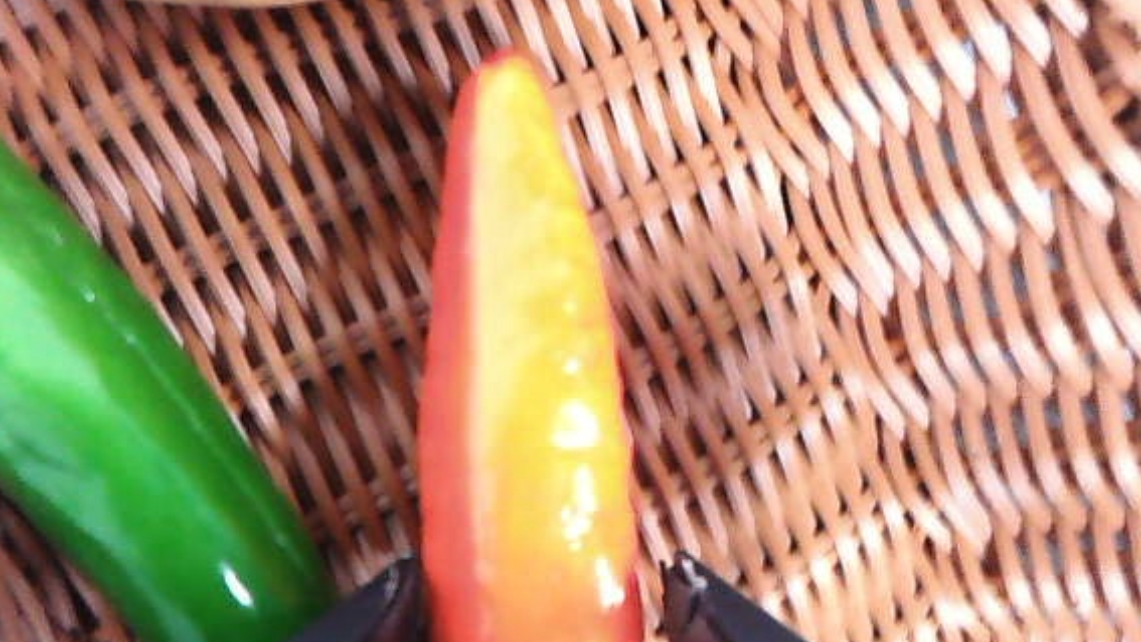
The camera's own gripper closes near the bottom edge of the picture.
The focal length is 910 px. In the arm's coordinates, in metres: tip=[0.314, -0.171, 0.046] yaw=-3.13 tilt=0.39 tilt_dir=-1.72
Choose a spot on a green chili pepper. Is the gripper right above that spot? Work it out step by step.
Green chili pepper: at (31, 353)
Spot straight below the gripper: (551, 619)
Gap right in the image: about -0.064 m
Gap up in the image: about 0.036 m
Image right, in the arm's axes = (cos(yaw), sin(yaw)) = (cos(-3.13), sin(-3.13)) = (-1.000, -0.012)
Image up, in the arm's axes = (-sin(yaw), cos(yaw)) = (0.012, -1.000)
Move = gap right * image right + gap up * image up = -0.064 * (-1.000, -0.012) + 0.036 * (0.012, -1.000) = (0.064, -0.035) m
Target = tip + move = (0.314, -0.171) + (0.064, -0.035) = (0.378, -0.206) m
Length of the move = sqrt(0.064^2 + (-0.035)^2) = 0.073 m
Lined up (within 0.02 m)? 0.073 >= 0.02, so no
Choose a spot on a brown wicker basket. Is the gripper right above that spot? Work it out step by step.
Brown wicker basket: at (876, 137)
Spot straight below the gripper: (551, 619)
Gap right in the image: about 0.050 m
Gap up in the image: about 0.068 m
Image right, in the arm's axes = (cos(yaw), sin(yaw)) = (cos(-3.13), sin(-3.13)) = (-1.000, -0.012)
Image up, in the arm's axes = (-sin(yaw), cos(yaw)) = (0.012, -1.000)
Move = gap right * image right + gap up * image up = 0.050 * (-1.000, -0.012) + 0.068 * (0.012, -1.000) = (-0.049, -0.069) m
Target = tip + move = (0.314, -0.171) + (-0.049, -0.069) = (0.265, -0.240) m
Length of the move = sqrt((-0.049)^2 + (-0.069)^2) = 0.085 m
Lined up (within 0.02 m)? 0.085 >= 0.02, so no
